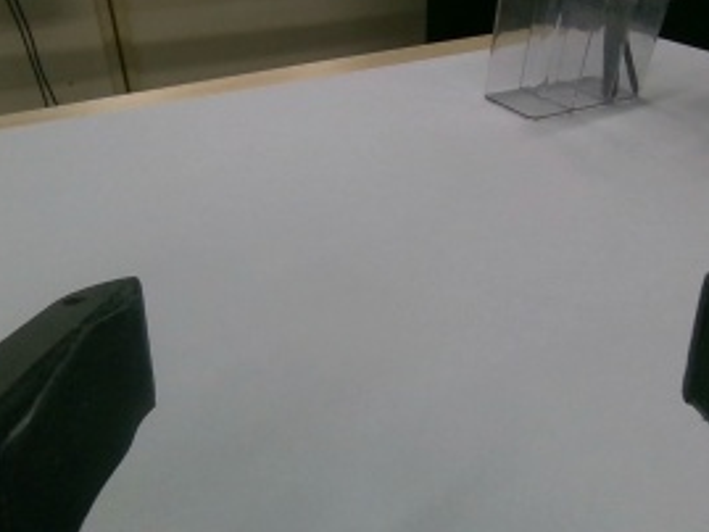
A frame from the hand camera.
Q1. From where the camera is, is the surface at column 378, row 19 the more distant one compared to the surface at column 589, row 417? (Y/N)
A1. Y

Q2. What's the depth of the surface at column 293, row 269 in this frame?
A2. ~0.271 m

Q3. Looking at this photo, is the surface at column 557, row 488 or the surface at column 396, row 240 farther from where the picture was taken?
A3. The surface at column 396, row 240

Q4. Quick one: depth of the surface at column 546, row 435?
A4. ~0.199 m

Q5. camera to the surface at column 51, row 96 distance pls
A5. ~1.342 m

